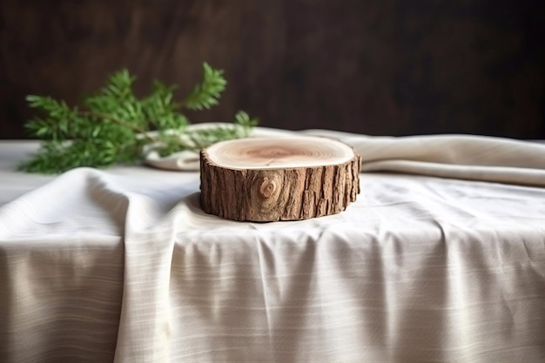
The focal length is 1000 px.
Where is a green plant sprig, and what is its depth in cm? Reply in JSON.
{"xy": [125, 124], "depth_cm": 142.8}
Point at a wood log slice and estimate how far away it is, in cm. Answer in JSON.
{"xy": [279, 178], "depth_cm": 110.4}
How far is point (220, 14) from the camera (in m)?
1.882
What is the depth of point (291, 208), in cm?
111.7
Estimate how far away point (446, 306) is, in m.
1.076
